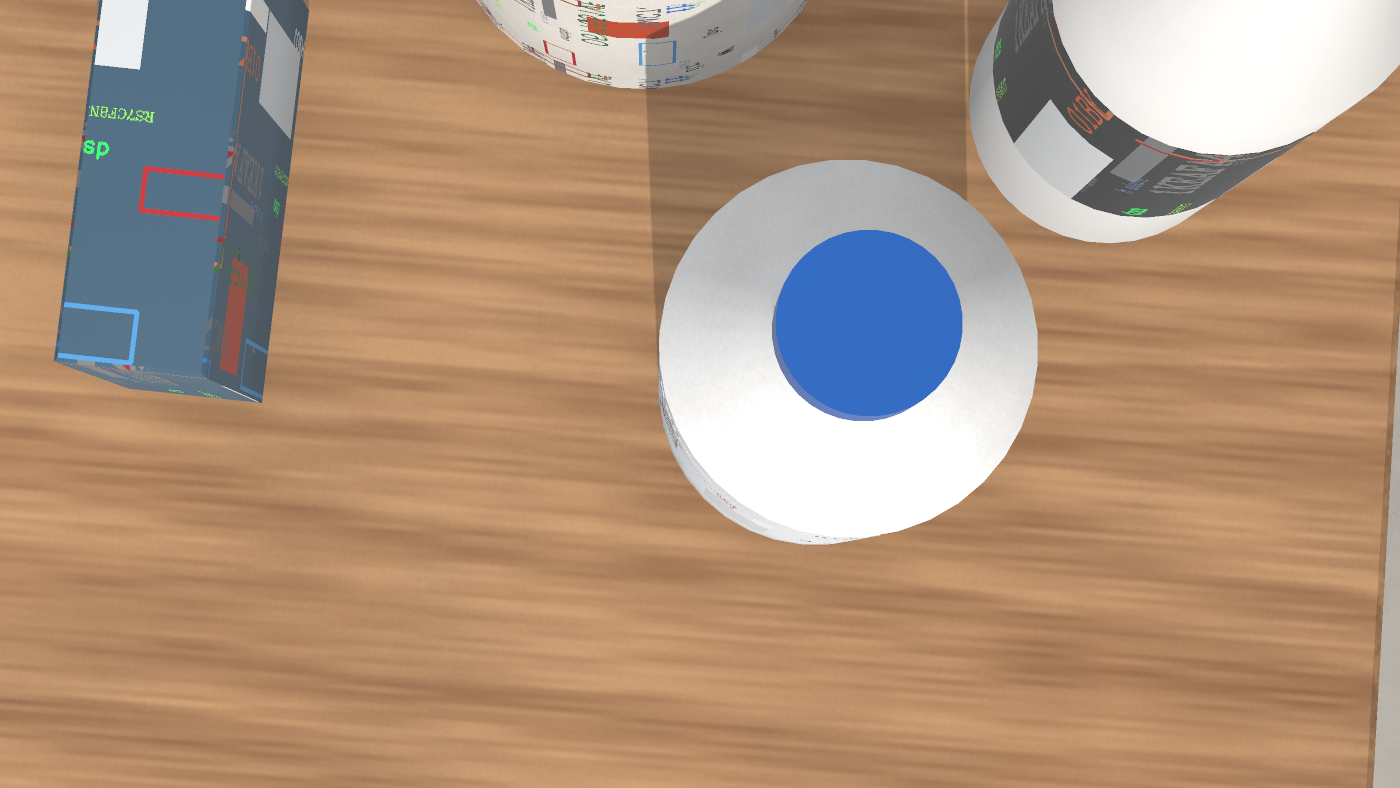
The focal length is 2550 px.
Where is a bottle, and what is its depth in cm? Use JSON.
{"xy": [844, 353], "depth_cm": 40.6}
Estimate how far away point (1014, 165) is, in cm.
52.4
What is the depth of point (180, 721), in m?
0.541
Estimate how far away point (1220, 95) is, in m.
0.406
